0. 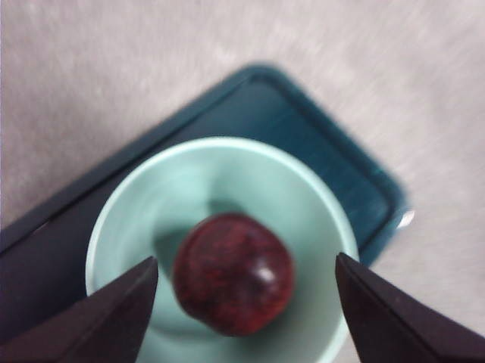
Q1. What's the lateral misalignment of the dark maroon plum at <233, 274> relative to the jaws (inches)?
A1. Left 0.3 inches

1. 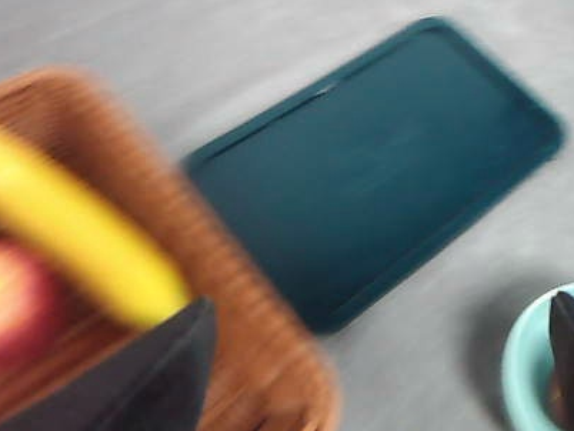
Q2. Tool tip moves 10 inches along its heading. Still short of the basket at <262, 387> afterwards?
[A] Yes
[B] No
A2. [B]

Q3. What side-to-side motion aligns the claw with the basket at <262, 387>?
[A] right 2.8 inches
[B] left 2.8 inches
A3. [B]

